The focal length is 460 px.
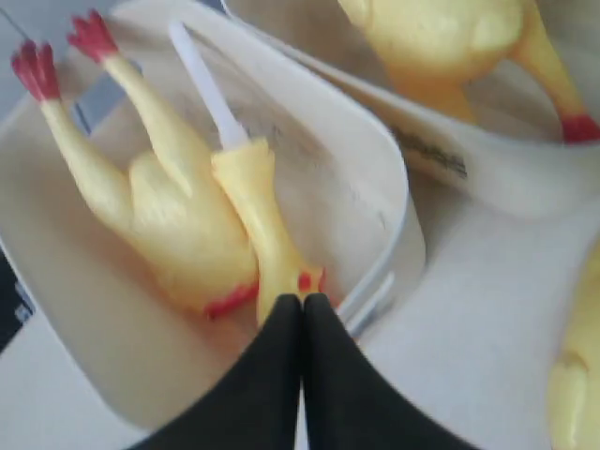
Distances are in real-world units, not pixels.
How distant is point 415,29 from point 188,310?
0.22 m

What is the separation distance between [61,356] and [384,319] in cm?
27.9

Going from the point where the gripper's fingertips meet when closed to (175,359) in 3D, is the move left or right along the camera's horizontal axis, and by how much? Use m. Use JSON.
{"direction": "left", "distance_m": 0.071}

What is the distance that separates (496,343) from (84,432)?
0.31 metres

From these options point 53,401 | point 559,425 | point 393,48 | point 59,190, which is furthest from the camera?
point 53,401

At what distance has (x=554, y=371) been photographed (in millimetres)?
235

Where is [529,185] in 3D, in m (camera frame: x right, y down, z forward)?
(0.112, -0.009, 0.225)

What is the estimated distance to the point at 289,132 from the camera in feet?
1.19

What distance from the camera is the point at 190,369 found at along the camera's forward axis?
26.1 centimetres

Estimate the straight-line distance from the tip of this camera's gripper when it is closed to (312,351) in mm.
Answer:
32

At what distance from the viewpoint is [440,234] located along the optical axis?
0.31 meters

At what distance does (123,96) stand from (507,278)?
284 mm

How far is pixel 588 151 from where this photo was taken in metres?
0.17

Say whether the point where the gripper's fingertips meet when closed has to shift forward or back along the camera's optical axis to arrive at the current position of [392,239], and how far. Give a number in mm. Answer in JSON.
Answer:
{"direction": "forward", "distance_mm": 54}

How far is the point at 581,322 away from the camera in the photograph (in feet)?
0.77

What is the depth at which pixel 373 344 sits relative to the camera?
30.5 cm

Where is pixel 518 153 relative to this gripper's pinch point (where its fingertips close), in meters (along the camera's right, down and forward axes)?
(0.086, -0.052, 0.066)

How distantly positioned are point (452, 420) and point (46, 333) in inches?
13.43

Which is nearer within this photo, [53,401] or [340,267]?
[340,267]

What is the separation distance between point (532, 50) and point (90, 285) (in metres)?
0.27

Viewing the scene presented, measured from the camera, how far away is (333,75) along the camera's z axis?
0.697 ft

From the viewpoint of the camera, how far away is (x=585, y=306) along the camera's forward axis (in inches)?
9.68

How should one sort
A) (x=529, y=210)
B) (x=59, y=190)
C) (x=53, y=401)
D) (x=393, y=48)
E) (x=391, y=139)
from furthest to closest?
(x=53, y=401) → (x=59, y=190) → (x=529, y=210) → (x=393, y=48) → (x=391, y=139)

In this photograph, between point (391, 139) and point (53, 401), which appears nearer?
point (391, 139)

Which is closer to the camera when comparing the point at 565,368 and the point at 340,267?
the point at 565,368

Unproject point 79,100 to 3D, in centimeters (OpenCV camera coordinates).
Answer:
(-14.3, -6.7, 30.3)

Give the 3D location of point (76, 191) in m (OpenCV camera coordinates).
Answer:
(-0.149, -0.008, 0.312)
